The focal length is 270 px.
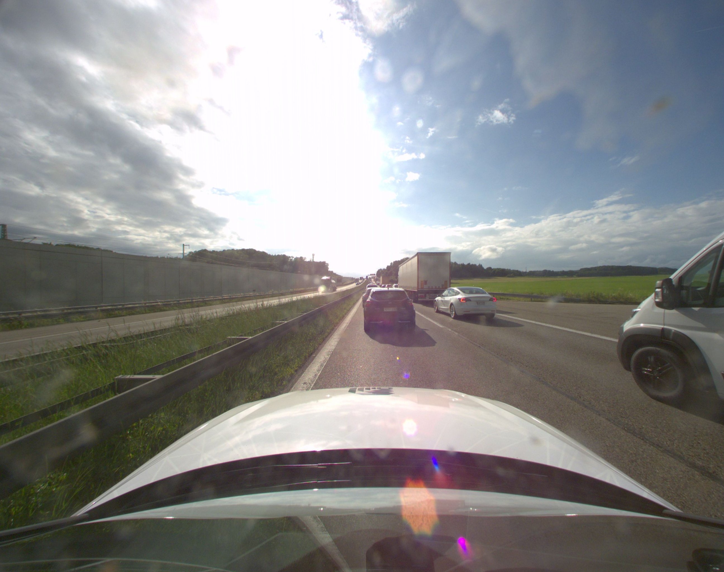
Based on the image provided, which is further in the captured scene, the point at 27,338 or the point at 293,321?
the point at 27,338

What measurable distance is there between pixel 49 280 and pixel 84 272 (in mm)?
2707

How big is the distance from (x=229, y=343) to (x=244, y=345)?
0.29m

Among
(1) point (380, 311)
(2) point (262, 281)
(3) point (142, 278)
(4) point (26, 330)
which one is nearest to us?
(1) point (380, 311)

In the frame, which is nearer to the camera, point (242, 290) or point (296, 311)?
point (296, 311)

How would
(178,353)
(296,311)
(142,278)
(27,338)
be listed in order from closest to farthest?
(178,353) < (296,311) < (27,338) < (142,278)

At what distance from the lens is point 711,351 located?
292cm

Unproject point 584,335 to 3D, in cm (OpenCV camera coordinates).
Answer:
(633, 147, 788)

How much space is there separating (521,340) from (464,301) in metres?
4.32

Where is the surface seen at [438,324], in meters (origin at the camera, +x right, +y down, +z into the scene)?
(2.76, 1.52, 10.40)

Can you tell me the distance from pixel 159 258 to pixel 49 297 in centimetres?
1171

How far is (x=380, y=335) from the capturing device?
819 cm

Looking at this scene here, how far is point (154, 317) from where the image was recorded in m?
18.0

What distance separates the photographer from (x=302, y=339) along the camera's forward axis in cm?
632

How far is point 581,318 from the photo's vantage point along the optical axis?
11.4 m

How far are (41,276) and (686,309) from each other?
33199 mm

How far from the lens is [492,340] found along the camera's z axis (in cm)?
737

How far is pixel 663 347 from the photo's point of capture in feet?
11.2

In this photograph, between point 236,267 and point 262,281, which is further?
point 262,281

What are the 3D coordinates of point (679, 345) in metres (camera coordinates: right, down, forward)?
(3.70, 0.71, 3.21)

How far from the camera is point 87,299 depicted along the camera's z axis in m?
23.7

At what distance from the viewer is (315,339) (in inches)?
292

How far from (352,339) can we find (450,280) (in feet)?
48.0
